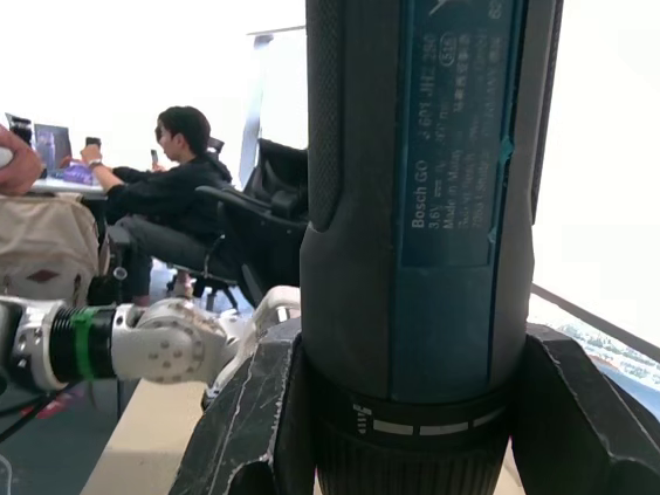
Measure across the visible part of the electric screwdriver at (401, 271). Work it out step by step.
Real size: about 3.5 cm
Opposite edges: (300, 269), (531, 274)
Size in the image = sqrt((531 - 300)^2 + (274 - 269)^2) = 231 px
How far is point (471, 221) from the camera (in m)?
0.062
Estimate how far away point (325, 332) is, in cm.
7.1
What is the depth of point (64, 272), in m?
1.121
